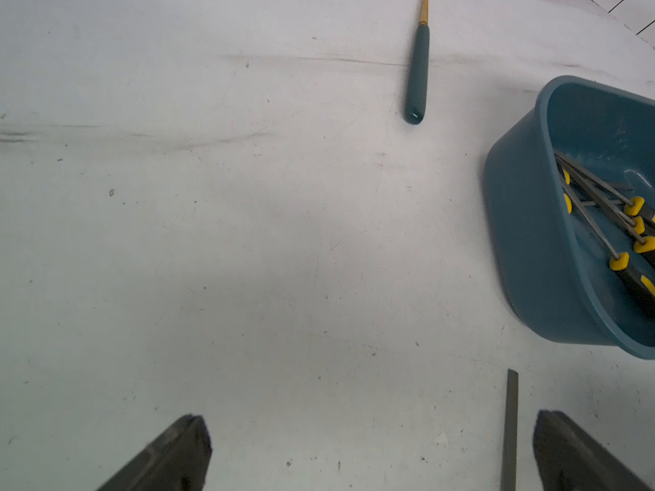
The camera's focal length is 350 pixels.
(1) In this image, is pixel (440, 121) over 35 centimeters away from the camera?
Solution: No.
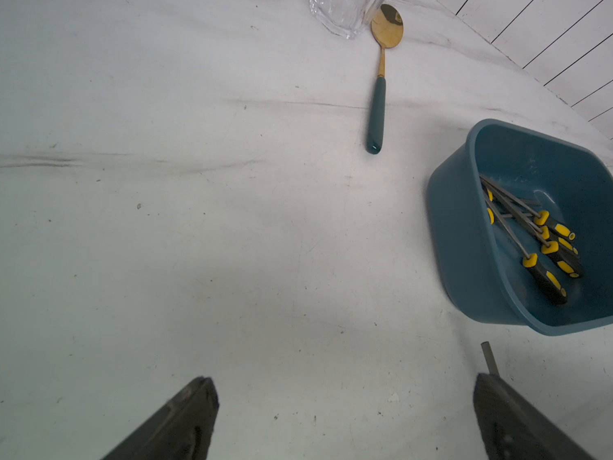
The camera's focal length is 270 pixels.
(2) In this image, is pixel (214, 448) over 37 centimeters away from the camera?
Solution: No.
